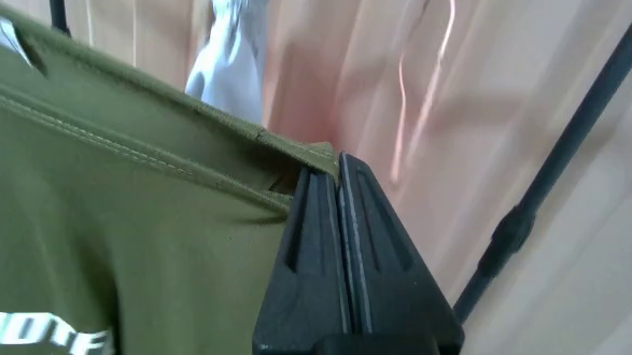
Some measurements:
### What depth does the camera see the point at (x=464, y=46) at (metres)?
Roughly 0.623 m

### Please tell me the depth of the point at (x=340, y=99) as seen from the camera. [metres]
Roughly 0.734 m

### Tell me how far into the scene the point at (x=541, y=103) sits, measured from the camera. [metres]
Roughly 0.621 m

### Depth of the point at (x=295, y=5) from the viewer (metres)?
Roughly 0.673 m

### The point at (x=502, y=33) — depth (metres)?
Roughly 0.597 m

### Does the point at (x=483, y=113) fall at a range of less than 0.41 m from the camera? True or false?
False

